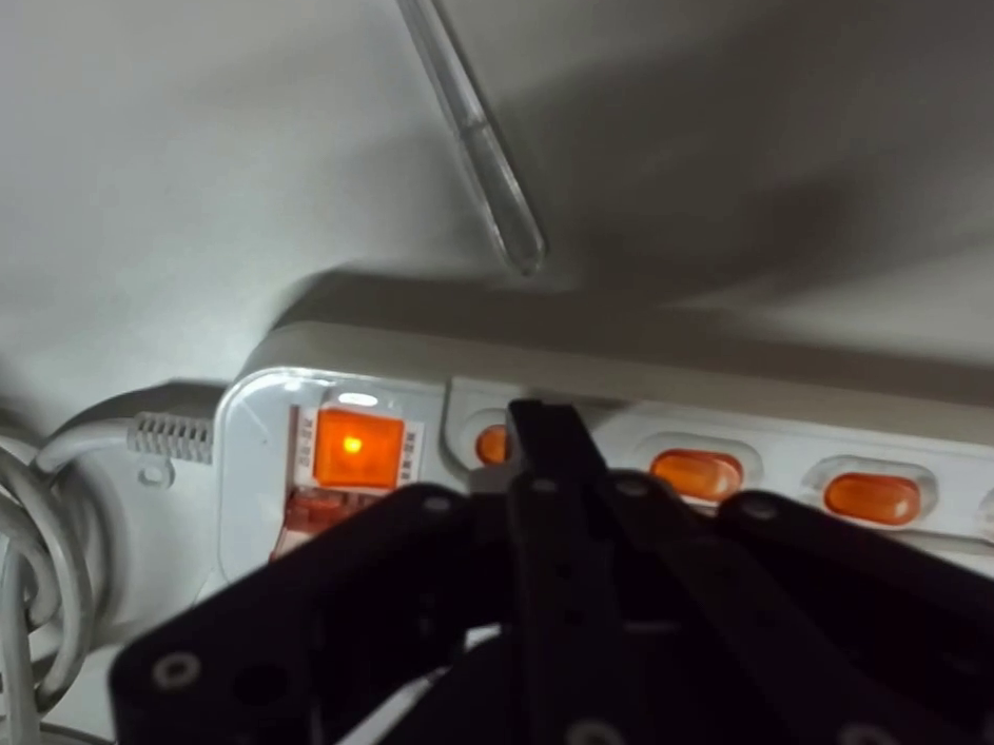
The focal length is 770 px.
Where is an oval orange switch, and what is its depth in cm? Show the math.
Pixel: (704, 474)
Endpoints: (649, 469), (743, 480)
Size in the image = sqrt((743 - 649)**2 + (480 - 469)**2) = 95 px
Actual size ~ 2.3 cm
Depth = focal length * actual size / size in the image = 770 * 2.3 / 95 = 18.6 cm
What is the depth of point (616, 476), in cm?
13.1
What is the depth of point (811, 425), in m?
0.18
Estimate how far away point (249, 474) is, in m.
0.19
